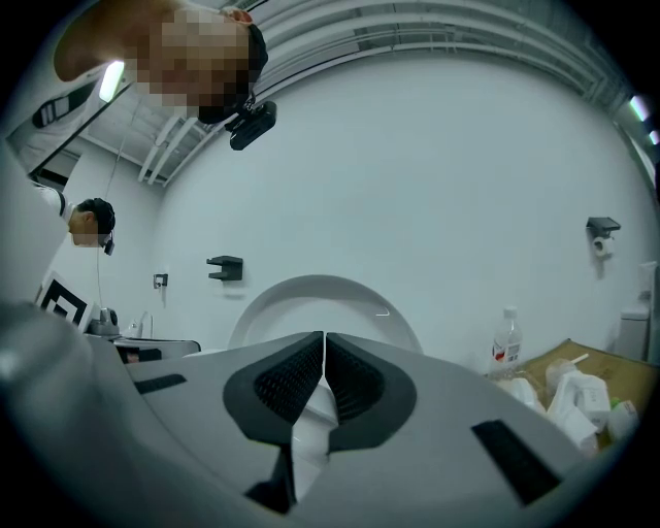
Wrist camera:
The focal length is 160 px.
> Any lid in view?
Yes
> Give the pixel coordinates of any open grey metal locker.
I don't see the open grey metal locker anywhere in the frame.
